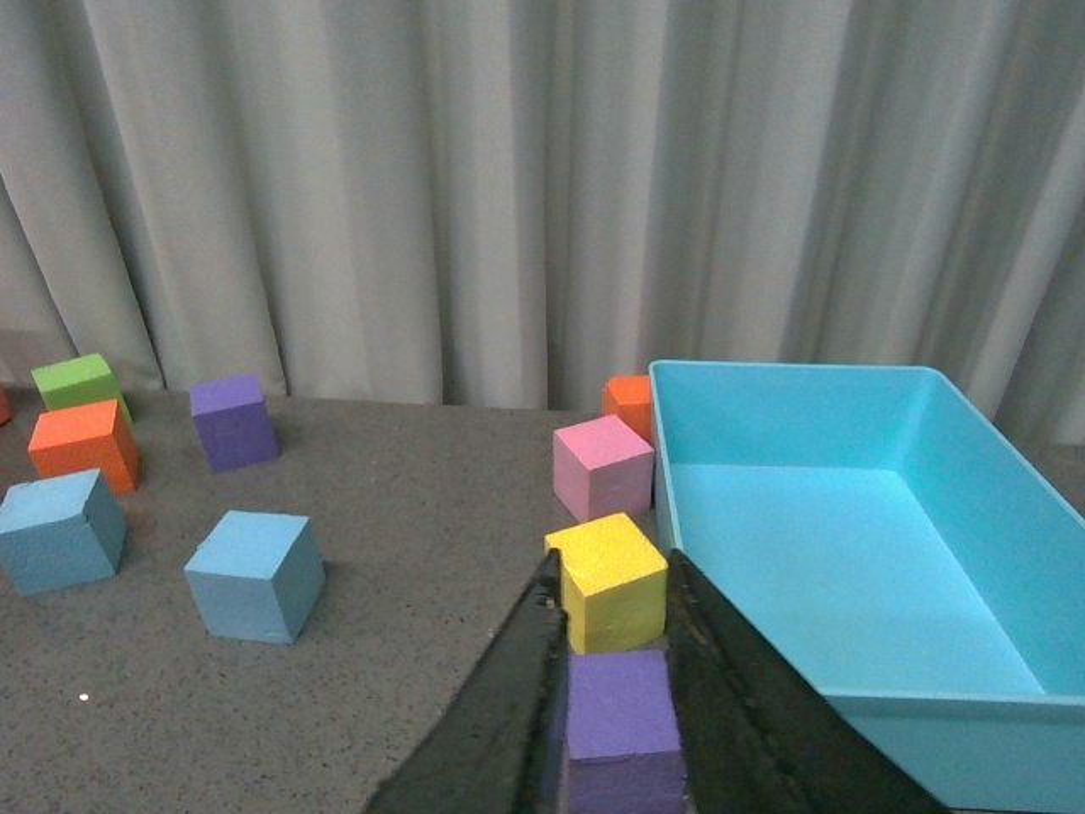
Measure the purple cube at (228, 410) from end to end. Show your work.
True size ≈ 8.3 cm
Edge pixels: (220, 379), (244, 466)
Size in the image = √((244 - 220)² + (466 - 379)²) = 90 px
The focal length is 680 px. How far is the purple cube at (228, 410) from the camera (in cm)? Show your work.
Distance from the camera = focal length × true size / size in the image = 680 × 8.3 / 90 = 62.7 cm
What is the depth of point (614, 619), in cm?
41.1
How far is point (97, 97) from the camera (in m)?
0.598
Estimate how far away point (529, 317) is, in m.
0.663
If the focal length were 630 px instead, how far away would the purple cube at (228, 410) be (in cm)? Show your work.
Distance from the camera = focal length × true size / size in the image = 630 × 8.3 / 90 = 58.1 cm
